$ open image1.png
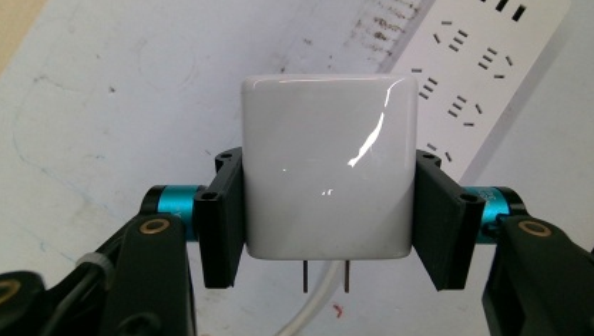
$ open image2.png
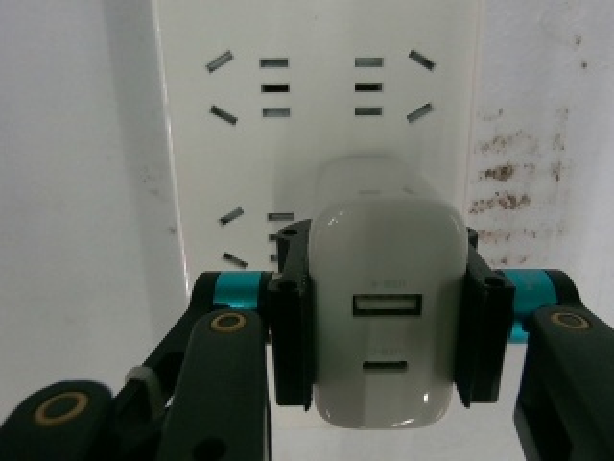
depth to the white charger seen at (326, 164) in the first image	9.1 cm.
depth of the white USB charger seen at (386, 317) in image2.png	8.3 cm.
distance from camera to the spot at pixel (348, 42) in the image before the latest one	25.9 cm.
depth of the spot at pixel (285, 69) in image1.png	25.8 cm.
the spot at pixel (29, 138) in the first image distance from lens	26.0 cm.
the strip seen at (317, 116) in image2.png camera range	11.6 cm.
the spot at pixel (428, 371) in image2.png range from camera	8.6 cm.
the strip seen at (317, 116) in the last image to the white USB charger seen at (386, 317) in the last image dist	6.1 cm.
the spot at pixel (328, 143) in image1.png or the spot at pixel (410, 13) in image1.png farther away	The spot at pixel (410, 13) in image1.png.
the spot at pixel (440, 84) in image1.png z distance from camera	22.9 cm.
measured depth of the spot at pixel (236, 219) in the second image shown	12.5 cm.
